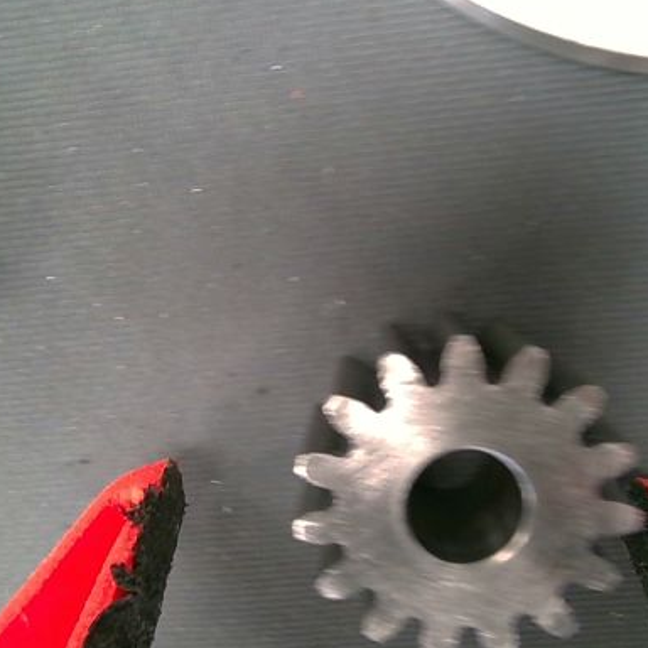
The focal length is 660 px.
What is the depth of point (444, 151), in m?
0.094
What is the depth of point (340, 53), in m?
0.093
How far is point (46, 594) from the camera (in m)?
0.068
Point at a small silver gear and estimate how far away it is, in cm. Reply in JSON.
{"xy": [464, 414], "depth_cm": 7.4}
